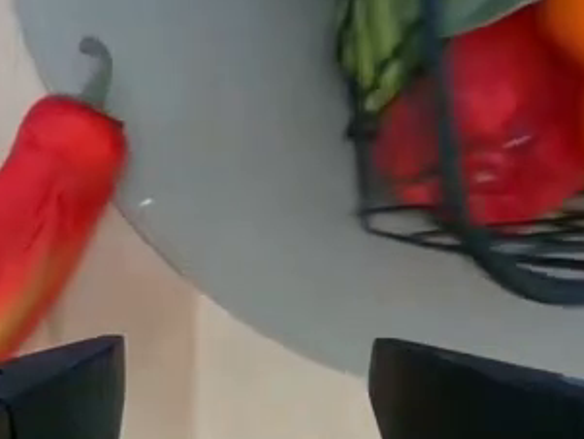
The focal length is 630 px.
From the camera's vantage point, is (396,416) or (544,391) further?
(396,416)

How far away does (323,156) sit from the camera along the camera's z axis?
23.6 centimetres

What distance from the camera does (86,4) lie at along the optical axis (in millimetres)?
220

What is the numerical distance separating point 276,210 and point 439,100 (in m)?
0.124

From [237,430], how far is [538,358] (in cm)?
11.6

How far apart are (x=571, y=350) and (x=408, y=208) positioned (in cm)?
8.4

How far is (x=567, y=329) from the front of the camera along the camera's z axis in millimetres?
252

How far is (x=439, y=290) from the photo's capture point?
0.241 m

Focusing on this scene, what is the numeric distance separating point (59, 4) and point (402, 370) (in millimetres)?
183

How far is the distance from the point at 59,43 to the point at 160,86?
39 mm

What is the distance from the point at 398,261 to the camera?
23.9 cm

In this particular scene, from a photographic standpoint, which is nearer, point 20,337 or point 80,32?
point 20,337

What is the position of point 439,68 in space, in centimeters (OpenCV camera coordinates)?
(2.4, -2.5, 11.1)

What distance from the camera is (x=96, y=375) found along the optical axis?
0.087 metres

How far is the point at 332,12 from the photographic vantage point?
0.242 meters

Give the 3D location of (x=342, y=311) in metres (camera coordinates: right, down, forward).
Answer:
(0.017, 0.034, 0.232)

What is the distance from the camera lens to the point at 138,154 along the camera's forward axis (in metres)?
0.219

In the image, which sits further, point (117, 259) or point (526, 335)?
point (526, 335)

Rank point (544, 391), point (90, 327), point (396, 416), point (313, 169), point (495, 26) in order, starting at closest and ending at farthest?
point (544, 391)
point (396, 416)
point (495, 26)
point (90, 327)
point (313, 169)

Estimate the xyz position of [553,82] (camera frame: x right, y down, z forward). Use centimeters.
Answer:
(7.0, -3.7, 18.5)

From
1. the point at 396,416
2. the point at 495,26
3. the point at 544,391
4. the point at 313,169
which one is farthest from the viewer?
the point at 313,169

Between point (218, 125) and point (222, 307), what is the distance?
0.066 metres

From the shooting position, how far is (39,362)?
8.0cm
